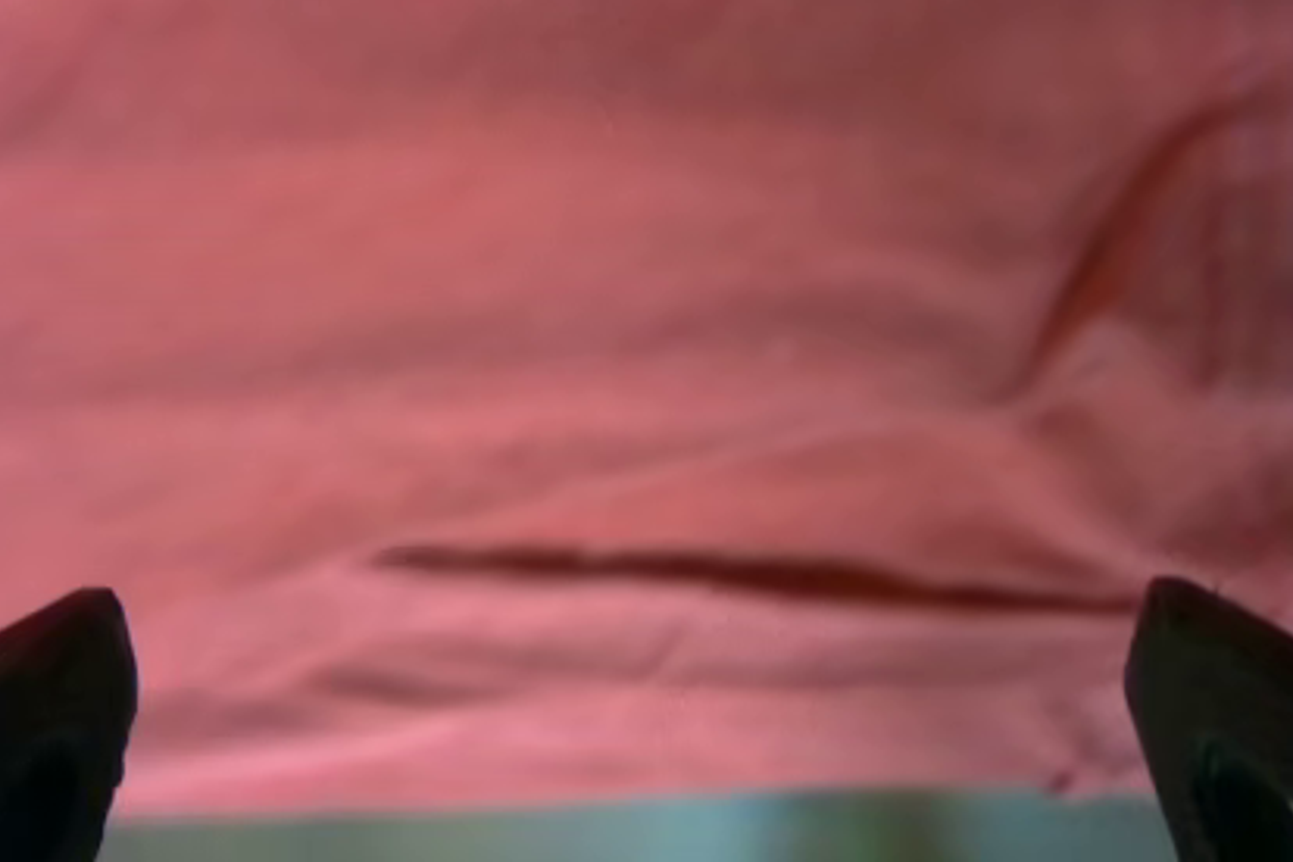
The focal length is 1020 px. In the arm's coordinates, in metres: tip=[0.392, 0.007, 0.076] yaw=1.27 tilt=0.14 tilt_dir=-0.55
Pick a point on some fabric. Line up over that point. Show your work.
Fabric: at (516, 210)
Spot straight below the gripper: (643, 223)
Error right in the image ≈ -0.021 m
Error up in the image ≈ 0.002 m
Image right, in the arm's axes = (cos(yaw), sin(yaw)) = (cos(1.27), sin(1.27)) = (0.296, 0.955)
Image up, in the arm's axes = (-sin(yaw), cos(yaw)) = (-0.955, 0.296)
Move = error right · image right + error up · image up = -0.021 · (0.296, 0.955) + 0.002 · (-0.955, 0.296) = (-0.008, -0.019) m
Goal = tip + move = (0.392, 0.007) + (-0.008, -0.019) = (0.384, -0.012) m
Distance to move = √((-0.008)² + (-0.019)²) = 0.021 m
Lined up before the move (within 0.02 m)? 0.021 ≥ 0.02, so no
